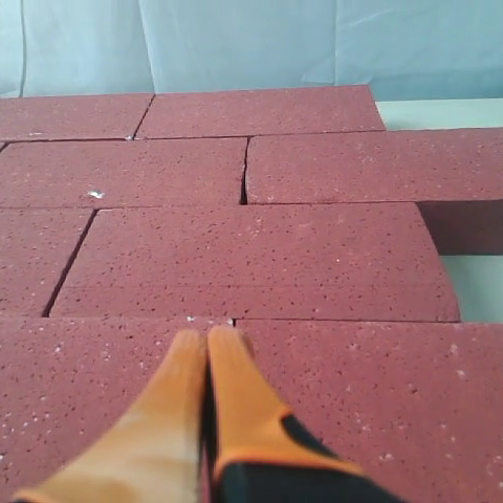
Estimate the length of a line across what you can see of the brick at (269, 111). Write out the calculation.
Actual size ≈ 23.2 cm
Edges: (145, 117), (375, 107)
Size in the image = √((375 - 145)² + (117 - 107)²) = 230 px
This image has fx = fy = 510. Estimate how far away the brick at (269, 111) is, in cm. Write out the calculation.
Distance = focal length × actual size / size in the image = 510 × 23.2 / 230 = 51.4 cm
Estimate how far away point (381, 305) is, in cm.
29.3
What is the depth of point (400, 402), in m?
0.24
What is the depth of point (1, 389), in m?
0.27
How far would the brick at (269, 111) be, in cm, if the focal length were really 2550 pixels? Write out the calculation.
Distance = focal length × actual size / size in the image = 2550 × 23.2 / 230 = 257.2 cm
